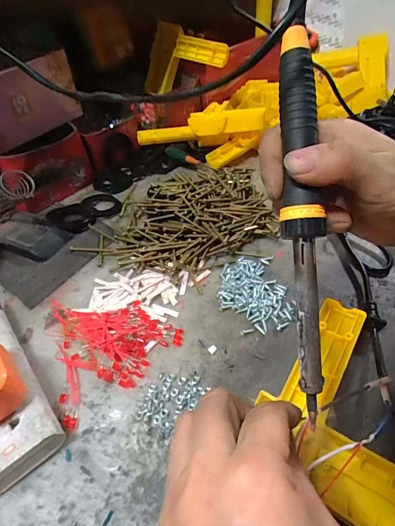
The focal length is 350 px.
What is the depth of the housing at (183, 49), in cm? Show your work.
Endpoints: (150, 56), (229, 56)
True size ≈ 13.2 cm
Apparent size = 229 - 150 = 79 px
Distance = focal length × true size / apparent size = 350 × 13.2 / 79 = 58.5 cm
